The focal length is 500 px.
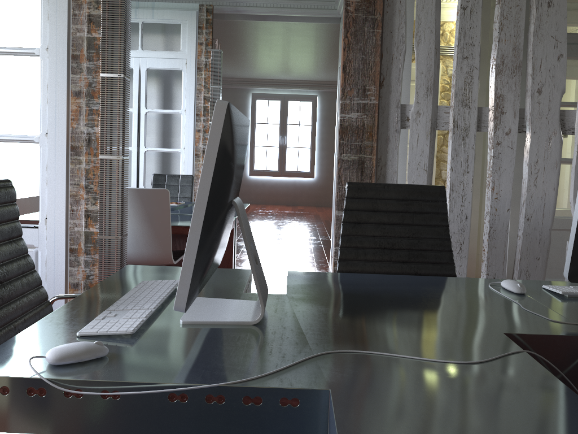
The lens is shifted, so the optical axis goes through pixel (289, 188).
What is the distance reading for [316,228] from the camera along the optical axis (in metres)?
8.19

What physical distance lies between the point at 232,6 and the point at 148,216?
12.0 ft

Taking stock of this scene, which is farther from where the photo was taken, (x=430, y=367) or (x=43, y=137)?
(x=43, y=137)

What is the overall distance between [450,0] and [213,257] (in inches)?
221

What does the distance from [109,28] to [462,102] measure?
1739mm

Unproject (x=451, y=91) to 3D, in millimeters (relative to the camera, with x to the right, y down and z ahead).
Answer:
(783, -467, 2403)

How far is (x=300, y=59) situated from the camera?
30.8 ft

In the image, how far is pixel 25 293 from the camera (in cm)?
140

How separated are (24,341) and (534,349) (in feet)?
3.57

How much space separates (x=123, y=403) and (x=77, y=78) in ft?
6.59

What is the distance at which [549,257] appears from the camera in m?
3.97

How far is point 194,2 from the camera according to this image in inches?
227

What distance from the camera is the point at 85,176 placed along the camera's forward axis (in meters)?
2.48

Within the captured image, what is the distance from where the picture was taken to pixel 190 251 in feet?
3.12

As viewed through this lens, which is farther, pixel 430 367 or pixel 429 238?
pixel 429 238

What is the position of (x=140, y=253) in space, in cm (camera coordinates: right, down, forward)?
(-87, 38, 294)

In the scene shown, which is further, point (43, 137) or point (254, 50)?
point (254, 50)

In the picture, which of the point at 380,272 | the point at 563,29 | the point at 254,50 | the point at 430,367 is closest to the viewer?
the point at 430,367

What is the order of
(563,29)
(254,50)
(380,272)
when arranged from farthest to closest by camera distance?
(254,50)
(563,29)
(380,272)

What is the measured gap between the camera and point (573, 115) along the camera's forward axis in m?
2.41

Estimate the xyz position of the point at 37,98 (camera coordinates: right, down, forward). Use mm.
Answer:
(-1257, -452, 2499)

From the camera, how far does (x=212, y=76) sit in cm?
551

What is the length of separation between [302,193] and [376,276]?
10.5 m
